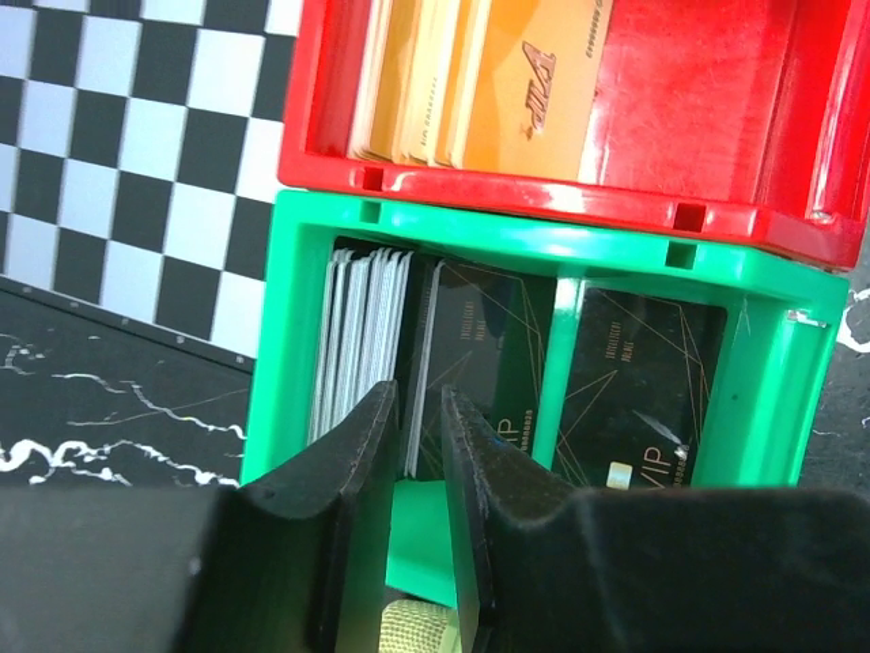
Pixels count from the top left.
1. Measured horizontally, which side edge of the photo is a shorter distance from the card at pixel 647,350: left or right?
right
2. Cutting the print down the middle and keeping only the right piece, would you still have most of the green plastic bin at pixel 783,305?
yes
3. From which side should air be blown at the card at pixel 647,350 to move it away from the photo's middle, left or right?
left
